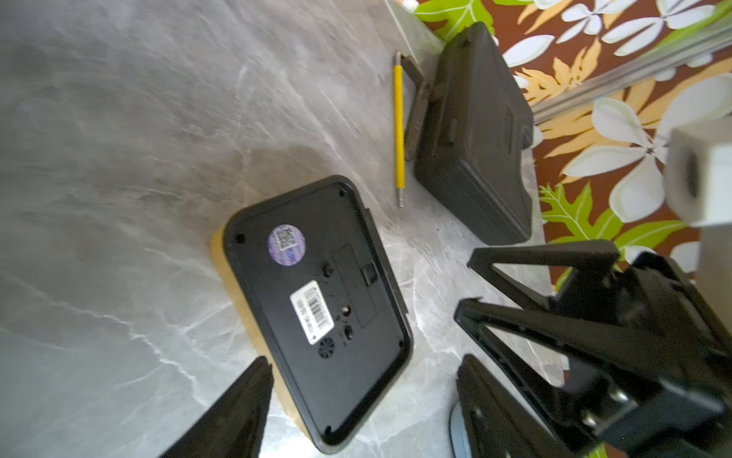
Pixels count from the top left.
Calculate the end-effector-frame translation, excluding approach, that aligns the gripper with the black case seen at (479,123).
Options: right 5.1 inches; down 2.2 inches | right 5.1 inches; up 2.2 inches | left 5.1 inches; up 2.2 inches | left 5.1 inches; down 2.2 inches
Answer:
right 5.1 inches; up 2.2 inches
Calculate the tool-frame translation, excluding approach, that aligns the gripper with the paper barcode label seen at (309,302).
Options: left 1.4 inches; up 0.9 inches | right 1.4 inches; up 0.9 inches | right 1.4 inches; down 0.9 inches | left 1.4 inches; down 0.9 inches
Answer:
left 1.4 inches; down 0.9 inches
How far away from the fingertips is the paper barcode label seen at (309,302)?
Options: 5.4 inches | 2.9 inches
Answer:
2.9 inches
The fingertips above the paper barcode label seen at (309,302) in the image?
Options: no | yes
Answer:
no
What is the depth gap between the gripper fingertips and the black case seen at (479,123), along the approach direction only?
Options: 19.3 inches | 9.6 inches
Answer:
9.6 inches
